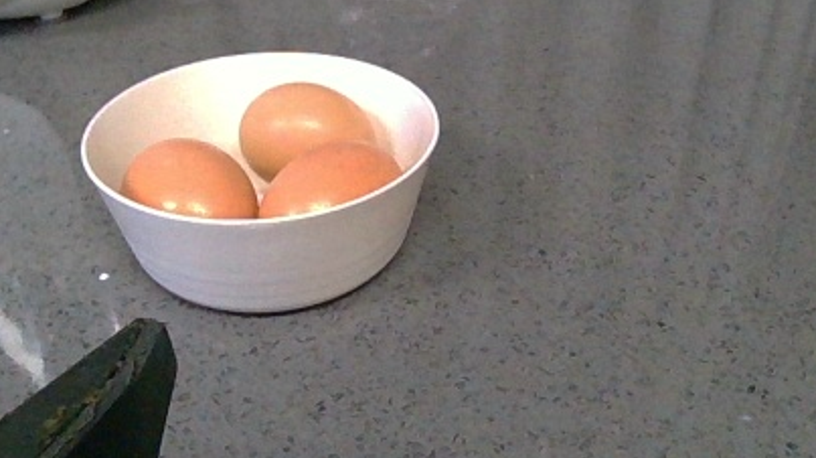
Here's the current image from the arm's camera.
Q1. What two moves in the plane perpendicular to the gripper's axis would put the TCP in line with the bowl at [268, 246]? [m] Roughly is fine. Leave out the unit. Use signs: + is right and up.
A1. [-0.05, -0.07]

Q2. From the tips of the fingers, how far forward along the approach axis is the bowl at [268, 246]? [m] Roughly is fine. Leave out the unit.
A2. 0.11

